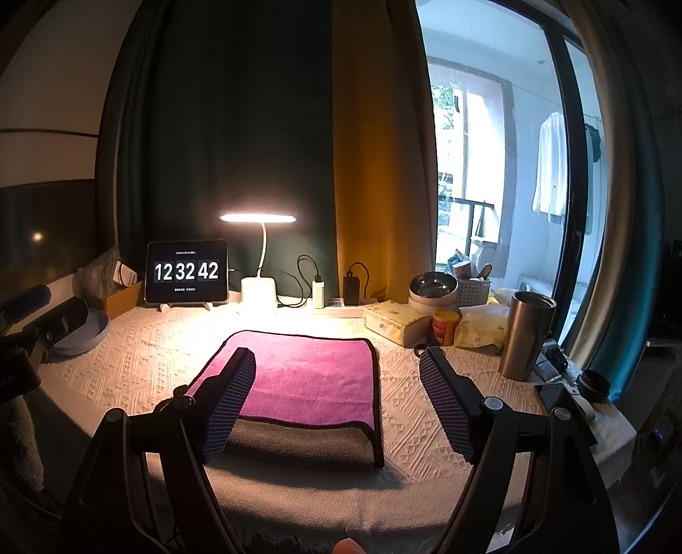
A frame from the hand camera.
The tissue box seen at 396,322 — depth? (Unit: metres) 0.525 metres
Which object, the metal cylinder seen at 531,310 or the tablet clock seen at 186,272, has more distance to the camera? the tablet clock
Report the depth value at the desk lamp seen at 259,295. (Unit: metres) 0.660 metres
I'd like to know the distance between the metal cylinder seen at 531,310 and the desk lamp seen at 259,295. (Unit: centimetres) 61.0 centimetres
